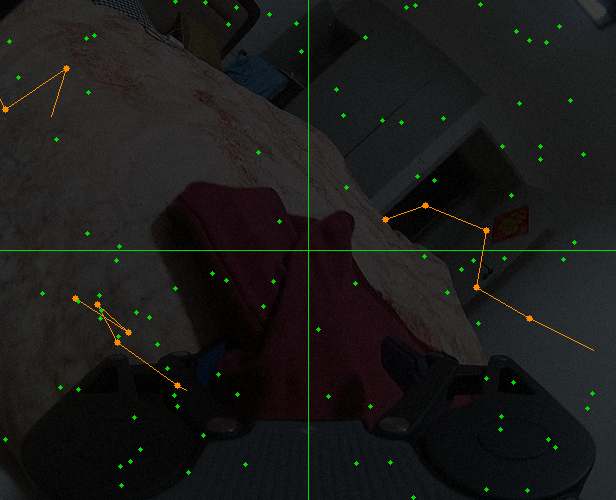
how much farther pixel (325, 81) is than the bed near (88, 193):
251 cm.
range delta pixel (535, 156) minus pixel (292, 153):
160 cm.
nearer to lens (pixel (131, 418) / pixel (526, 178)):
Pixel (131, 418).
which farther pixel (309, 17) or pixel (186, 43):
Pixel (309, 17).
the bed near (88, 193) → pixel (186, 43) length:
156 cm.
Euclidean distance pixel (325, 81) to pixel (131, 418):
313 cm.
